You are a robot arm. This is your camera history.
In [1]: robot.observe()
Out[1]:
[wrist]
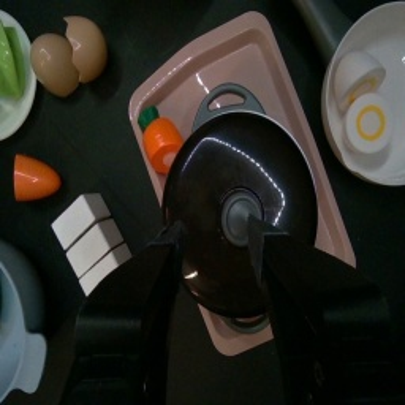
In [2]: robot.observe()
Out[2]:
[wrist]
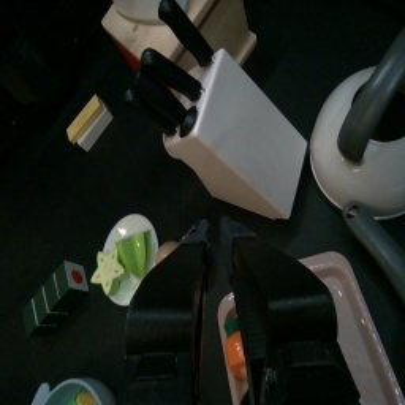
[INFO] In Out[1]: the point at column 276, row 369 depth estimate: 27 centimetres
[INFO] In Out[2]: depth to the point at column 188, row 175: 35 centimetres
